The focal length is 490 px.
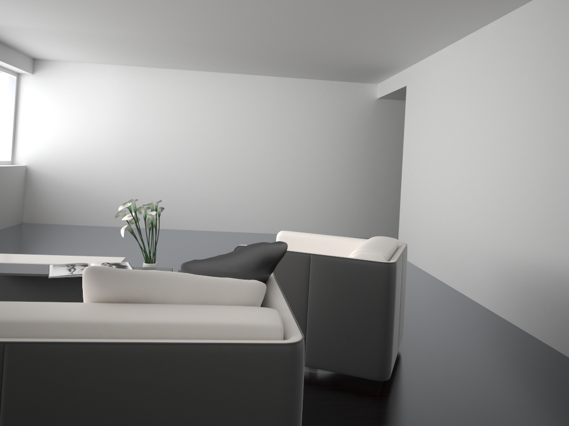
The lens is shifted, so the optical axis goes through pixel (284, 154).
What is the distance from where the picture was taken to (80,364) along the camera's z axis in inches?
48.7

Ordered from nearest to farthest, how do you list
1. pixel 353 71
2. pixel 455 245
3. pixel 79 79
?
pixel 455 245, pixel 353 71, pixel 79 79

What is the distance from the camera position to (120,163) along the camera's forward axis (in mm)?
7558

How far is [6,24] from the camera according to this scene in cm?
542

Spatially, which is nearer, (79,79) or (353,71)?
(353,71)

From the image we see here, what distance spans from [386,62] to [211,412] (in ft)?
18.2

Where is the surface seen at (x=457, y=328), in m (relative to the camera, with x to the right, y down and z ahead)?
(1.26, 1.28, 3.58)

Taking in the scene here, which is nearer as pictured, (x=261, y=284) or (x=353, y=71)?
(x=261, y=284)

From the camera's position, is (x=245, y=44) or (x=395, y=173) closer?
(x=245, y=44)

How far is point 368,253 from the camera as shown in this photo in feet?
8.55

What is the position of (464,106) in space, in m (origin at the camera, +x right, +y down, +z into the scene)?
(1.77, -0.47, 4.80)

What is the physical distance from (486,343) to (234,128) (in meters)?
5.19

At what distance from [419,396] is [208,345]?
1647mm

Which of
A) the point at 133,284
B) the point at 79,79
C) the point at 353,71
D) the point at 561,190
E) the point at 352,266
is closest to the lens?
the point at 133,284

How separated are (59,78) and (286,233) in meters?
5.60

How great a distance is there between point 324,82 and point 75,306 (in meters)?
6.79

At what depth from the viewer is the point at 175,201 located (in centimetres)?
763

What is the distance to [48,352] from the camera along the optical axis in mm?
1227

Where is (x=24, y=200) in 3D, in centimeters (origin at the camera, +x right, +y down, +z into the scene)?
(-394, 70, 741)

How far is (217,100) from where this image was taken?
25.3 ft

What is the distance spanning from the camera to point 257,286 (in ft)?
5.03

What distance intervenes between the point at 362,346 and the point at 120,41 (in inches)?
190

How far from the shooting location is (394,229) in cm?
794
